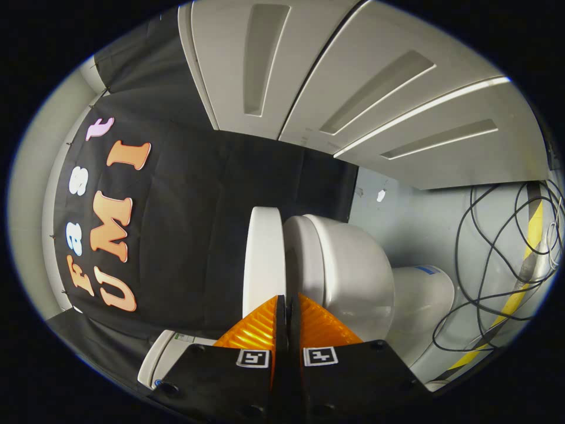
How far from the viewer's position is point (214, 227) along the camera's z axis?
0.91 meters

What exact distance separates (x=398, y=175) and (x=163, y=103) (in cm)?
123.4

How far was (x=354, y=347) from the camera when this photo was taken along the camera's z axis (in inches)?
2.50

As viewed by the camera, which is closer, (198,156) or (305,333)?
(305,333)

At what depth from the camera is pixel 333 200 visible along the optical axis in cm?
102.0

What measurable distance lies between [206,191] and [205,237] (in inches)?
10.26

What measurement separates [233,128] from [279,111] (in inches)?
4.75

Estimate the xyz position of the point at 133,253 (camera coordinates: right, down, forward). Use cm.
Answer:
(-83.3, 25.2, 82.0)

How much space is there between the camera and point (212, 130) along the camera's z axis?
881 mm

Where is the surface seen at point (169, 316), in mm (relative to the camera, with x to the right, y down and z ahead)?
(-719, 735, 881)

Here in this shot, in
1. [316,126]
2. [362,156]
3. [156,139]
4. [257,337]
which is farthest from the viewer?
[156,139]

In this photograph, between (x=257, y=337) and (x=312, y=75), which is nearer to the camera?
(x=257, y=337)

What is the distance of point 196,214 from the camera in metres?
0.89

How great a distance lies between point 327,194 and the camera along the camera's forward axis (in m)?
1.01

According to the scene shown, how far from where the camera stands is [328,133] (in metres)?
0.28

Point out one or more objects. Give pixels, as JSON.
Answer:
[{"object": "toilet lid", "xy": [263, 258]}, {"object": "toilet bowl", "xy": [344, 271]}]

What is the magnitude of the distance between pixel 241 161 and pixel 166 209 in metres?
0.48

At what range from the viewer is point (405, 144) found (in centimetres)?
22.1
